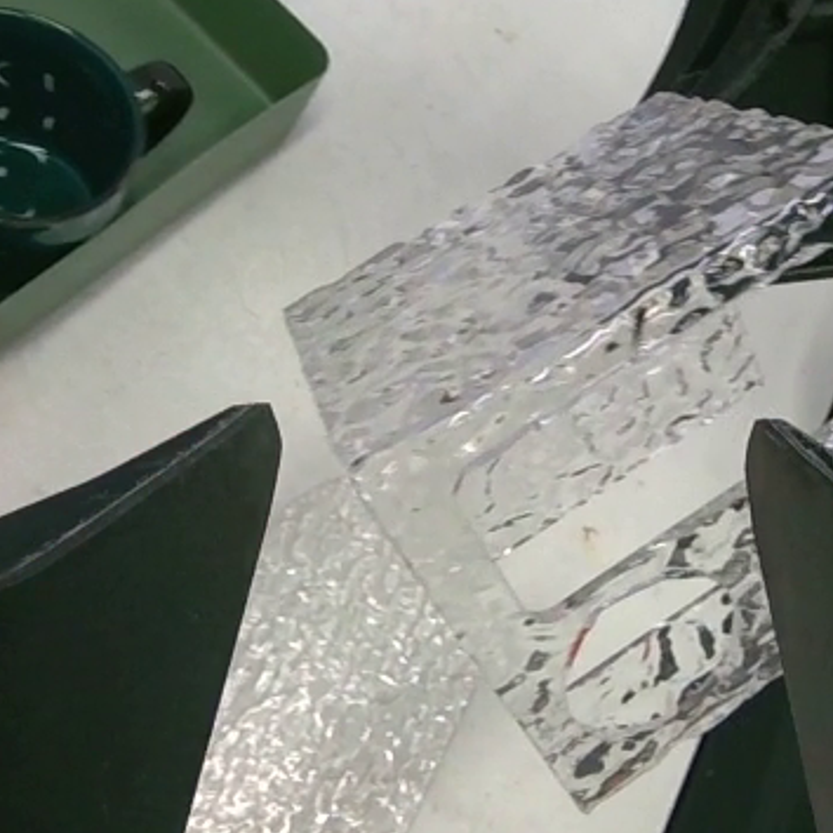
You're trying to reach the dark cup. Move left or right?

left

How far is the dark cup beyond where the jaws currently end, along the gripper axis? Use mm. No need to be exact.

222 mm

